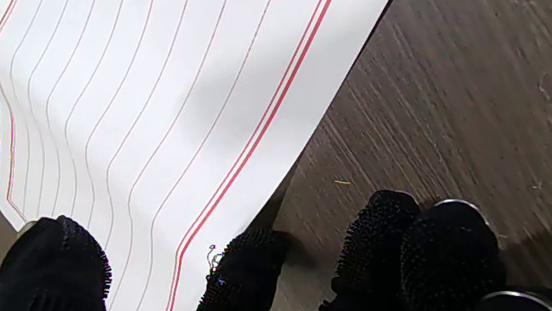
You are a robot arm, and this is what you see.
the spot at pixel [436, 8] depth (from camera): 11.4cm
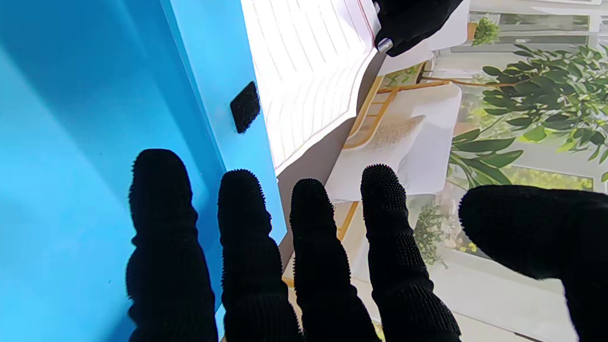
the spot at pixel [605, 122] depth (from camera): 54.5cm
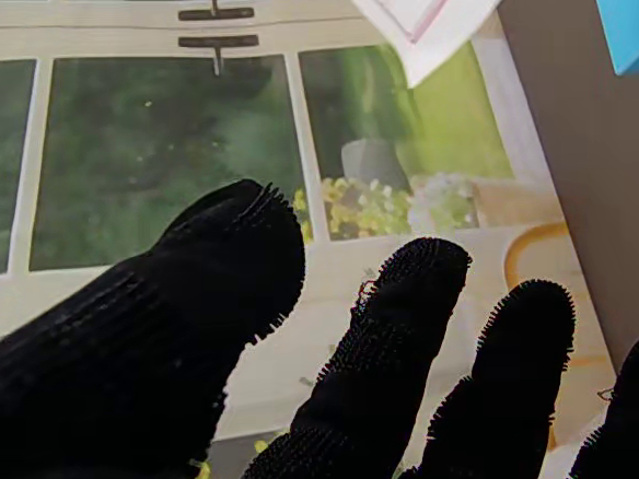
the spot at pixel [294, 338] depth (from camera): 44.6cm
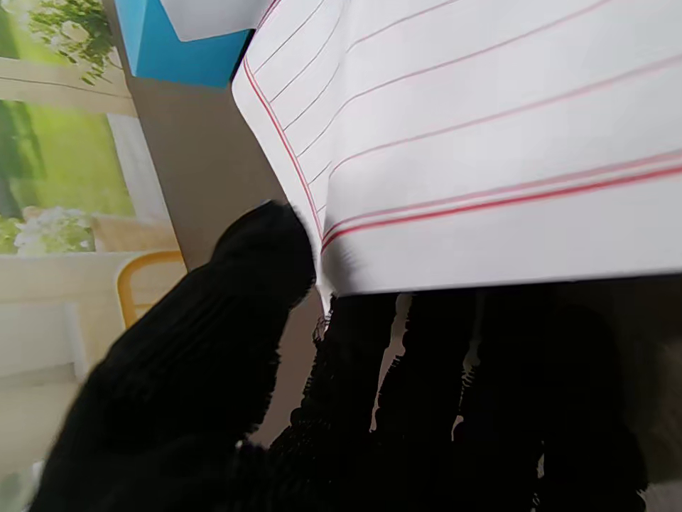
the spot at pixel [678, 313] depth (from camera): 8.3cm
